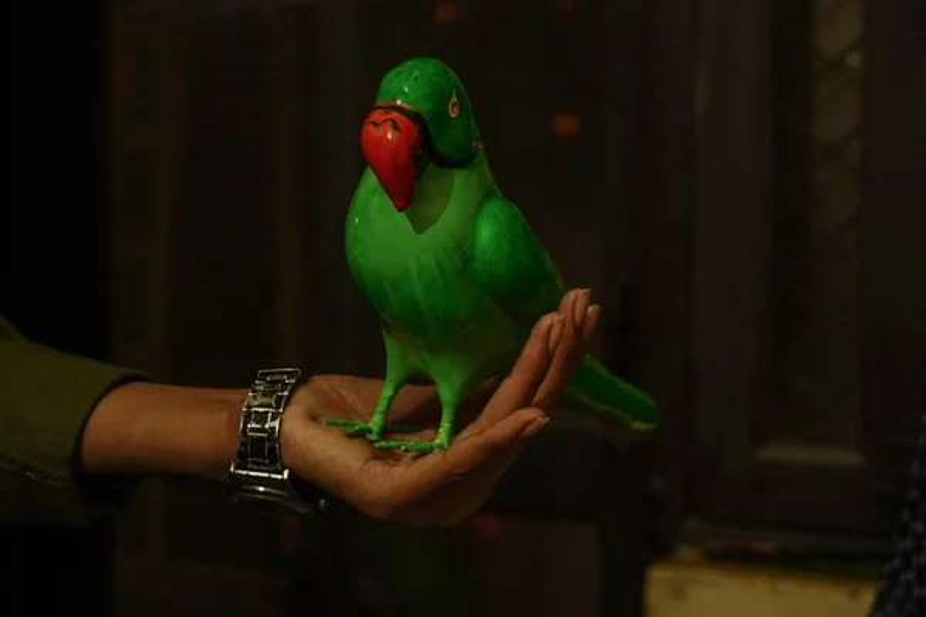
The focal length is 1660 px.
Q: Which lies at a shorter distance from the camera: the spot at pixel (639, 68) or the wristwatch?
A: Pretty sure it's the wristwatch.
Q: how far between the wristwatch at (266, 455) and the spot at pixel (253, 423)
A: approx 0.8 inches
Q: Estimate the true distance between the spot at pixel (406, 204) and the spot at pixel (639, 68).
A: About 16.2 inches, straight-line.
Q: In this picture, how far from the camera is the spot at pixel (253, 423)?
A: I'd estimate 36.3 inches.
Q: Depth reading at the spot at pixel (545, 324)?
A: I'd estimate 32.1 inches.
